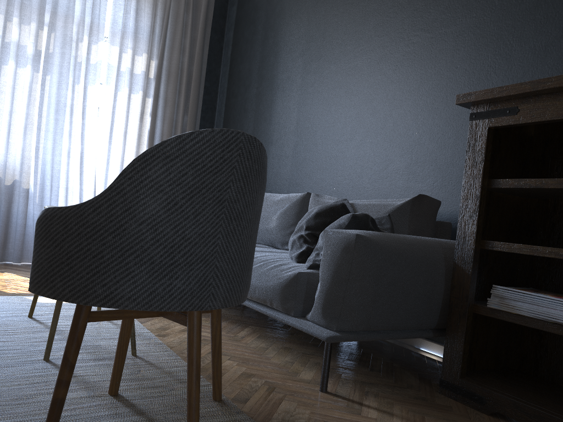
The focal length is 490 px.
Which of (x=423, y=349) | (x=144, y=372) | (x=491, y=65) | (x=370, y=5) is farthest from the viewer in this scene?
(x=370, y=5)

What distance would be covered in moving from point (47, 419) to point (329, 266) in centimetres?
101

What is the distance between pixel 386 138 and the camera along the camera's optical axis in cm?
290

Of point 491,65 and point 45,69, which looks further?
point 45,69

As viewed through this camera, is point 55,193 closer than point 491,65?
No

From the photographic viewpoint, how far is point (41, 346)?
1915 millimetres

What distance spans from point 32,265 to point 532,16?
88.2 inches

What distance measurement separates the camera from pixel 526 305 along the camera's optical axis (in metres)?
1.67

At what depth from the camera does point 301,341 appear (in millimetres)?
2480

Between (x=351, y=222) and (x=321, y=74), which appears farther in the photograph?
(x=321, y=74)

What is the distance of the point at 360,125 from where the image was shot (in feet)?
10.2

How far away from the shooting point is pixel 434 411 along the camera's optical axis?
1.70m

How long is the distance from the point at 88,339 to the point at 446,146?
6.37ft

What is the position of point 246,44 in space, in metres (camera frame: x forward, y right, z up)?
(4.64, -0.33, 1.66)

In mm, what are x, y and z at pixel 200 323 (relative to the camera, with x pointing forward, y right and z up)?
(1269, -210, -272)

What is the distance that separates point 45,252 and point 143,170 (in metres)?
0.32

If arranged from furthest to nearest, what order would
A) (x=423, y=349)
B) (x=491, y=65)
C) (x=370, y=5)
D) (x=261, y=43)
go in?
(x=261, y=43) > (x=370, y=5) > (x=423, y=349) > (x=491, y=65)

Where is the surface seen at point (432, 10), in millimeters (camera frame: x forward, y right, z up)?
(2688, 832, 1148)

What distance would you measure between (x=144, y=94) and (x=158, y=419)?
3663 mm

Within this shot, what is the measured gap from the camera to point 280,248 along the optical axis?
10.2 ft

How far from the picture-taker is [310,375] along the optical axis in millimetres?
1943

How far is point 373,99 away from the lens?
3033mm

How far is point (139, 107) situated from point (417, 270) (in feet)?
11.3
